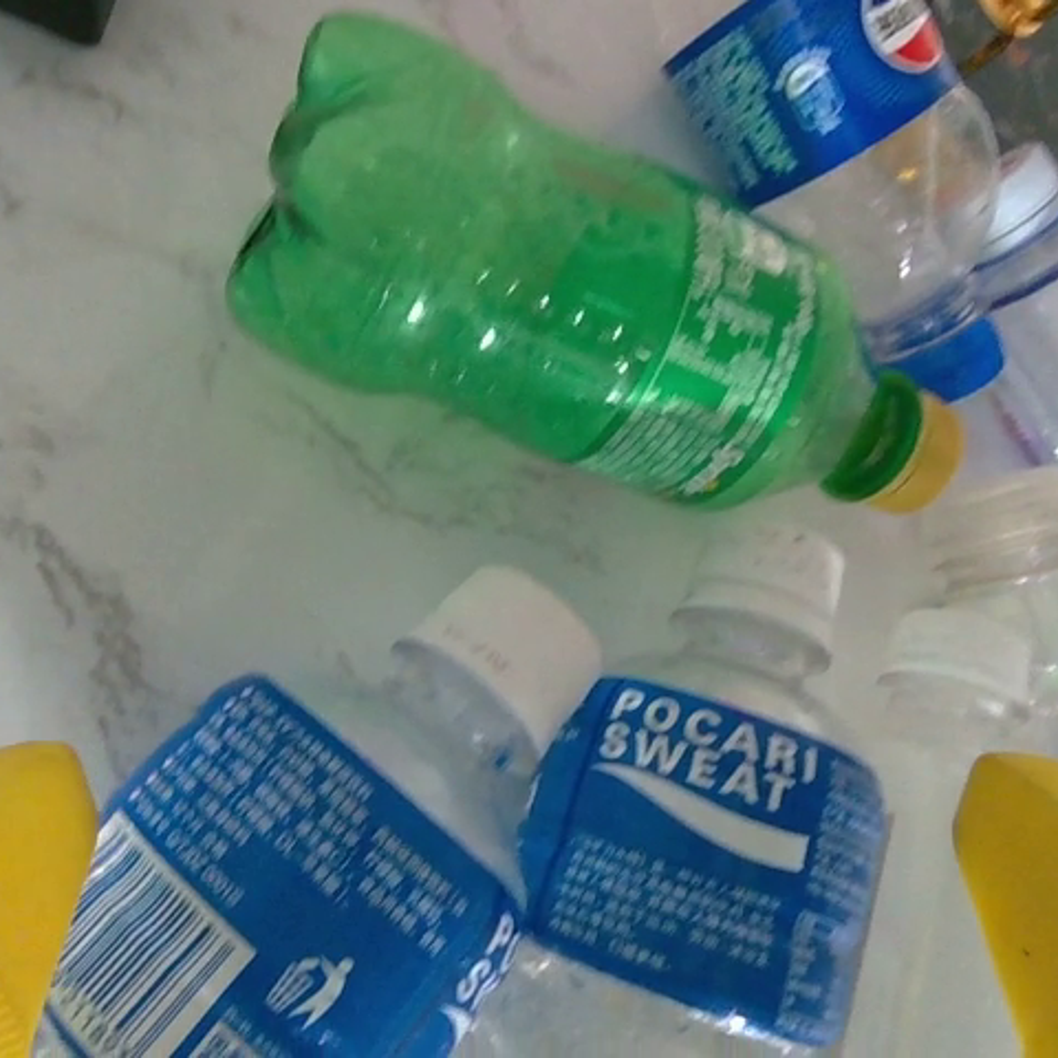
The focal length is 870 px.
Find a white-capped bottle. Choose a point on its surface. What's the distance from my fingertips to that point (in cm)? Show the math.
Where the fingertips would meet: at (523, 794), depth ≈ 9.5 cm
White-capped bottle: at (305, 891), depth ≈ 10.8 cm
Ahead = object depth - fingertip depth = 10.8 - 9.5 = 1.3 cm
Right of the fingertips ≈ -2.7 cm
Down from the fingertips ≈ 1.6 cm
Straight-line distance = sqrt(ahead^2 + right^2 + down^2) = sqrt(1.3^2 + (-2.7)^2 + 1.6^2) = 3.4 cm
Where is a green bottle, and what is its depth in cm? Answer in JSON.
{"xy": [505, 270], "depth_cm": 13.9}
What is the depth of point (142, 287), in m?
0.167
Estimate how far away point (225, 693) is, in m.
0.124
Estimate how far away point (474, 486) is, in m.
0.191
